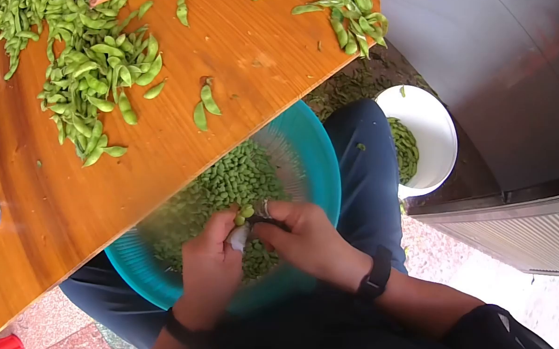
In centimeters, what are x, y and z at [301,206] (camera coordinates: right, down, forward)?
(2.4, 3.5, 31.2)

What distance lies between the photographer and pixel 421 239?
3.675 ft

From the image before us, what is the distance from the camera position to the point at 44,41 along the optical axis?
1.054 ft

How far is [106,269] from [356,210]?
441mm

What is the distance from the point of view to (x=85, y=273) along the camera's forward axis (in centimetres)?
41.0

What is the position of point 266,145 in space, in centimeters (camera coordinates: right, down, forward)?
(-2.6, -6.0, 59.5)

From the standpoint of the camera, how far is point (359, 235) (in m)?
0.469

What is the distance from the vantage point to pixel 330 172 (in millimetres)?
436

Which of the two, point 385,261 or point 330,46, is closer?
point 385,261

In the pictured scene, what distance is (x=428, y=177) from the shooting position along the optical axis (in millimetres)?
861

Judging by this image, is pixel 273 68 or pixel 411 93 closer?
pixel 273 68

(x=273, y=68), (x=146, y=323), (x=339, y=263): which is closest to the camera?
(x=339, y=263)

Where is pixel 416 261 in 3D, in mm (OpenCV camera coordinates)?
(596, 388, 1111)

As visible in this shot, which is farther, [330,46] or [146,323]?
[146,323]

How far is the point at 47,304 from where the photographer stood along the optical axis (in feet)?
3.043

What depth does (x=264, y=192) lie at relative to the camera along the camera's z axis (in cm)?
56.8

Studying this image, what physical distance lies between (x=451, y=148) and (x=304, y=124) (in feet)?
1.913

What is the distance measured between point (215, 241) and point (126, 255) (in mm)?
253

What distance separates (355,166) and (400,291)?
0.252 meters

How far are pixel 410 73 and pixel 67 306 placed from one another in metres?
1.982

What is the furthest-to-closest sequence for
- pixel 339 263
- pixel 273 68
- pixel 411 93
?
pixel 411 93 > pixel 273 68 > pixel 339 263

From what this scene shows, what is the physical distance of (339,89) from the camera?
118.9cm

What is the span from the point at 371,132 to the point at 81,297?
2.027ft
